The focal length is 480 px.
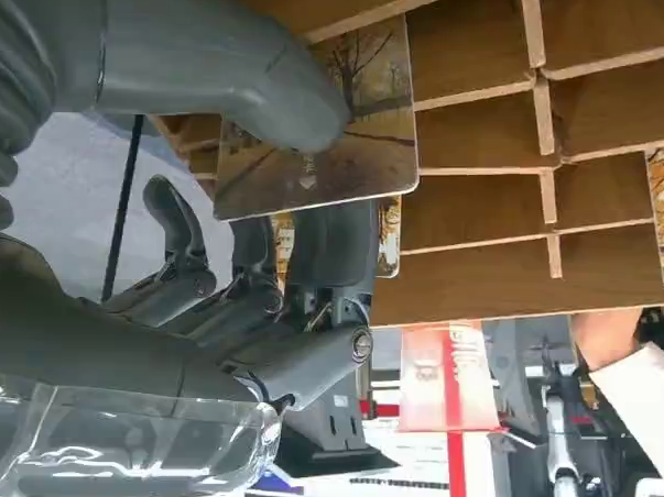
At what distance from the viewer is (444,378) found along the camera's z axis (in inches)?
15.02

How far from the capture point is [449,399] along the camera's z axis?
373 mm

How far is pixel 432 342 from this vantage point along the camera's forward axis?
39.6 cm

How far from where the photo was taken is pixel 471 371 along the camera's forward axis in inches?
15.20

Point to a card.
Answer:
(363, 165)

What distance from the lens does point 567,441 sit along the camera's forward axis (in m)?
1.770

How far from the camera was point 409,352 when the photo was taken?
402 millimetres
